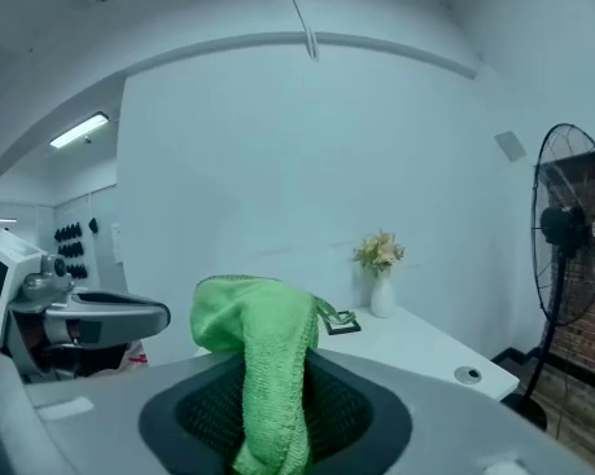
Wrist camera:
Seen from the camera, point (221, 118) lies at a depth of 0.74 meters.
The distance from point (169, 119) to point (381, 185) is 0.99 meters.
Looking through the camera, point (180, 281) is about 0.72 meters away.
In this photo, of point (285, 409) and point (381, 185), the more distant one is point (381, 185).
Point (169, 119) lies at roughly 0.71 meters from the camera.
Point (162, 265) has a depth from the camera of 0.71 meters.
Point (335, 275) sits 0.79 meters from the camera.
